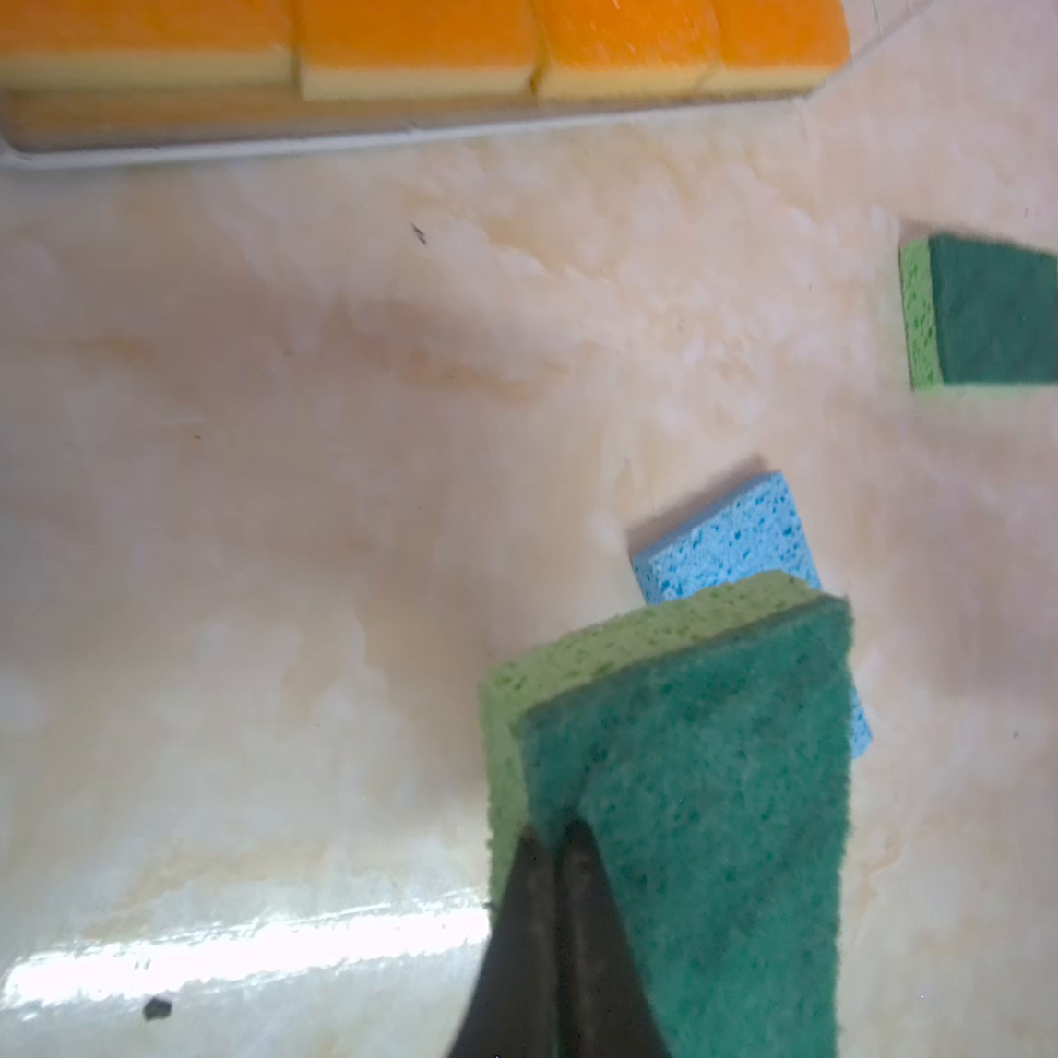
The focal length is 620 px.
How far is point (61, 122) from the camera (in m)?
0.15
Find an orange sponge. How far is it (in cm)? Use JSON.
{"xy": [61, 18], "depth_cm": 13.5}
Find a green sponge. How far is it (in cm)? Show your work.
Location: (977, 288)
Edge pixels: (978, 240), (989, 384)
Apparent size = sqrt((989 - 978)^2 + (384 - 240)^2) = 144 px
True size: about 6.9 cm
Distance from the camera = focal length * true size / apparent size = 620 * 6.9 / 144 = 29.7 cm
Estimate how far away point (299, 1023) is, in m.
0.17
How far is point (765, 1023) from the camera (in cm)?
12.2
